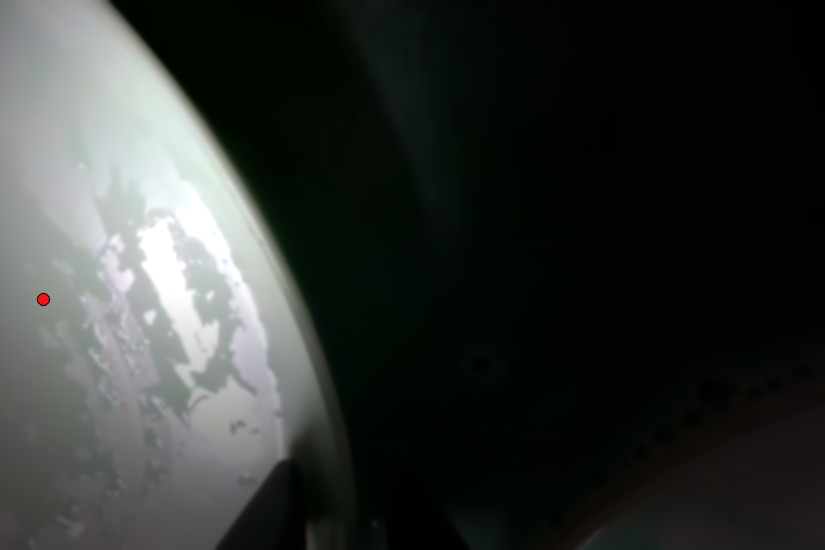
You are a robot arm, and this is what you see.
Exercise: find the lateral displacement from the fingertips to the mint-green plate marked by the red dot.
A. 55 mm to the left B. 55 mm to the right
A. 55 mm to the left
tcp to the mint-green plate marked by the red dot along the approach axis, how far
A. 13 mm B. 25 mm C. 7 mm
B. 25 mm
